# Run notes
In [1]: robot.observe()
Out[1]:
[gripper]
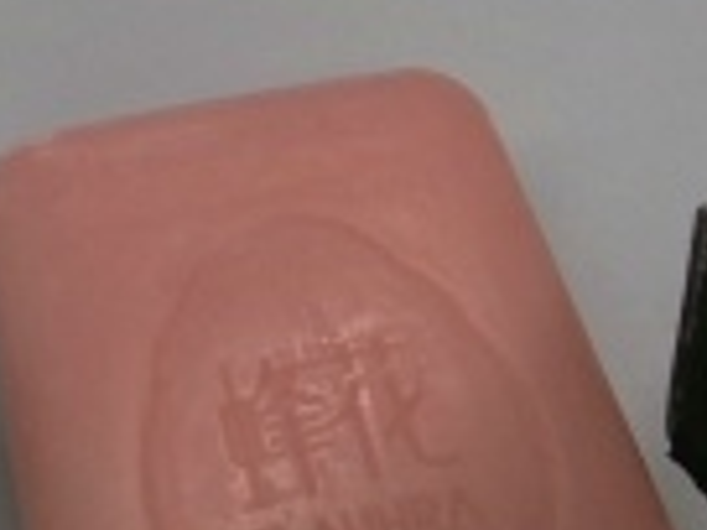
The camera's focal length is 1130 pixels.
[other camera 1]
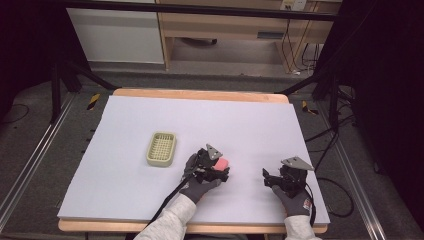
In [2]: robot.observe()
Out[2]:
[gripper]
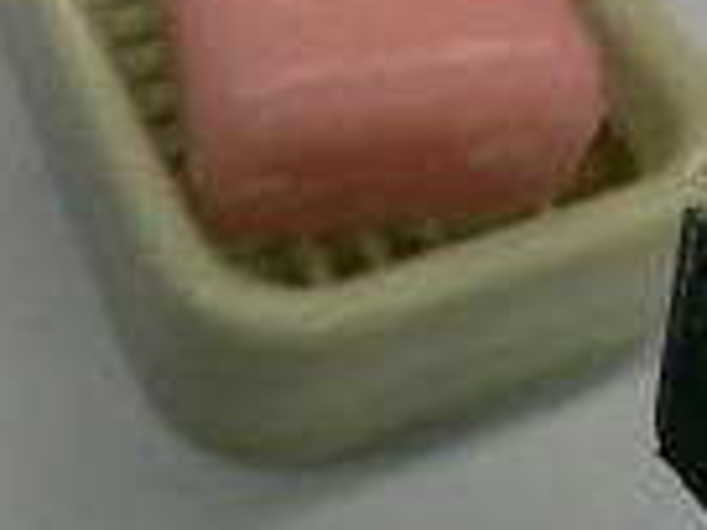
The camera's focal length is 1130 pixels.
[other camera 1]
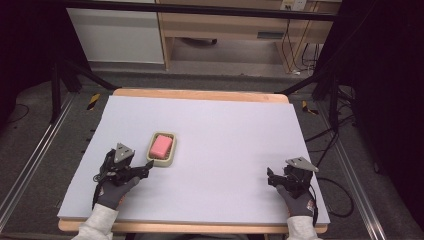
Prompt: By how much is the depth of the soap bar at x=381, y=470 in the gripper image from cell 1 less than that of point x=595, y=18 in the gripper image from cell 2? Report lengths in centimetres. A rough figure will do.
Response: 8 centimetres

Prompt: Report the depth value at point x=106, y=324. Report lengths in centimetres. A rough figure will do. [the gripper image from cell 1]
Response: Roughly 9 centimetres

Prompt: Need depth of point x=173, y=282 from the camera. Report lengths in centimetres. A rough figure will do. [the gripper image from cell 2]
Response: Roughly 14 centimetres

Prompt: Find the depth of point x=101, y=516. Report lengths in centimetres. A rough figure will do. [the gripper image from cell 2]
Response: Roughly 15 centimetres

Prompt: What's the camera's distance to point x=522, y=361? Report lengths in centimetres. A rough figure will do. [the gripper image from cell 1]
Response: Roughly 10 centimetres

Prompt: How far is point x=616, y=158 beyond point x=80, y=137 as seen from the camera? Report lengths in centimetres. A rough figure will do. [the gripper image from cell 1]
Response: Roughly 4 centimetres

